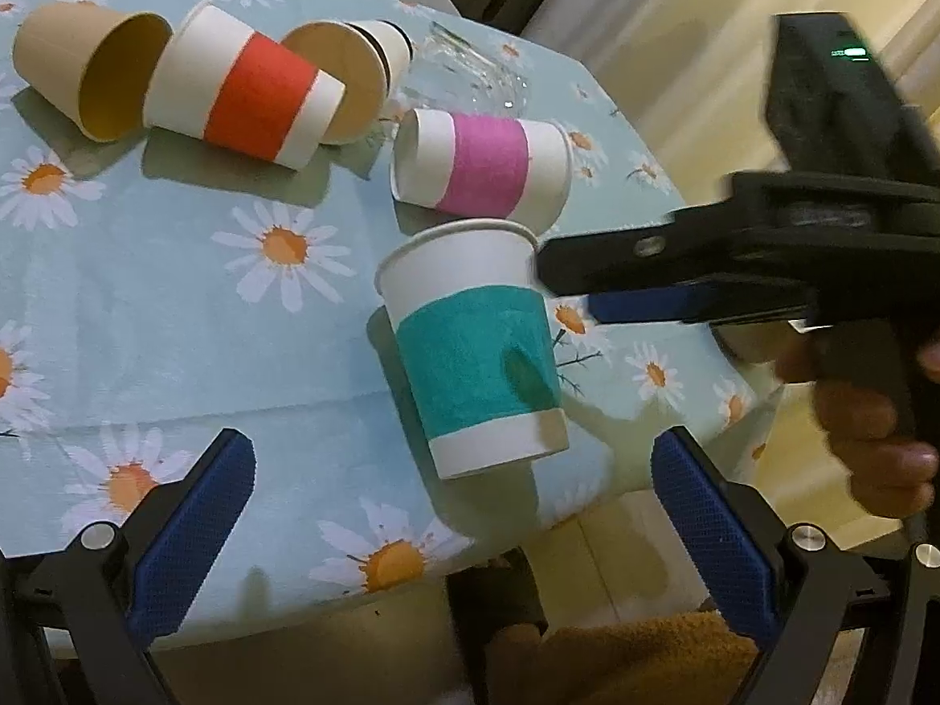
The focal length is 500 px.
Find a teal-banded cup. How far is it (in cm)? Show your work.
Position in the image: (464, 306)
Edge pixels: (446, 224), (506, 462)
Span in the image = sqrt((506 - 446)^2 + (462 - 224)^2) = 245 px
Real span ≈ 9.1 cm
Depth = focal length * real span / span in the image = 500 * 9.1 / 245 = 18.6 cm
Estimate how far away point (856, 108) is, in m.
0.111
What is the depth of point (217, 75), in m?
0.195
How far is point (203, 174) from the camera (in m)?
0.228
